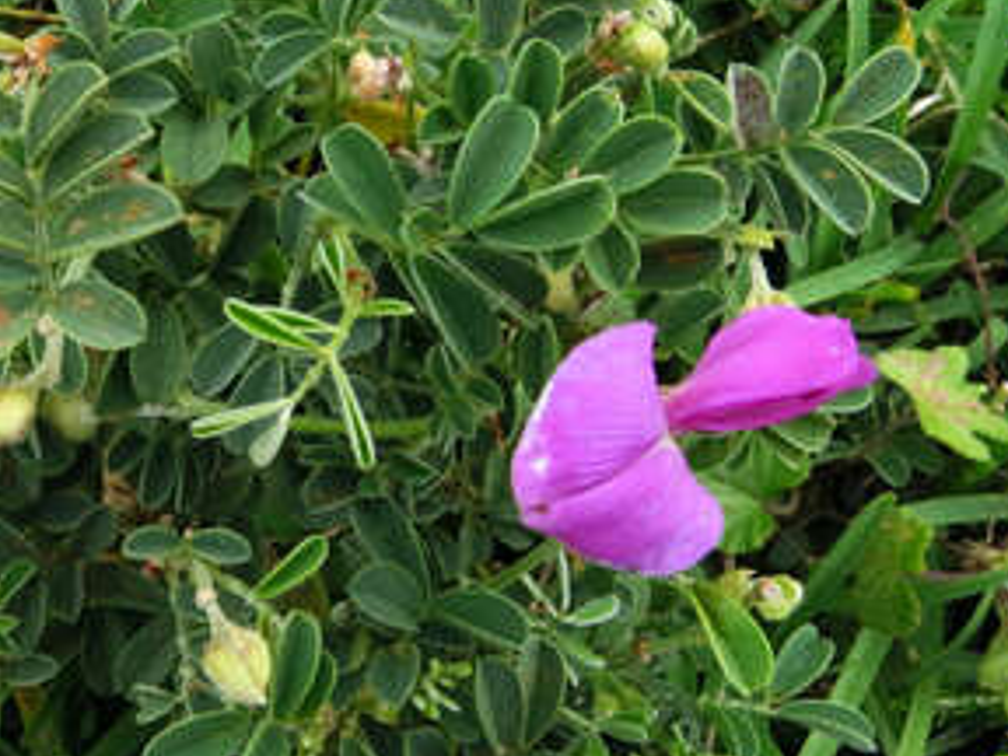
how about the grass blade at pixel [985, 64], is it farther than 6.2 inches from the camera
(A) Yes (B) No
A
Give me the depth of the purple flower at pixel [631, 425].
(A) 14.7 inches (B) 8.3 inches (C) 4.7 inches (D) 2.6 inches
B
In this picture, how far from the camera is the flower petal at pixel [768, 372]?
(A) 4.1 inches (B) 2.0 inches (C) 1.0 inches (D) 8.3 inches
D
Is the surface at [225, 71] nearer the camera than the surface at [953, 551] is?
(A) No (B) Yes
B
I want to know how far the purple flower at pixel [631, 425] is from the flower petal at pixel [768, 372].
0.5 inches
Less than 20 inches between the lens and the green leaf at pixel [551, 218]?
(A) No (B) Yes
B
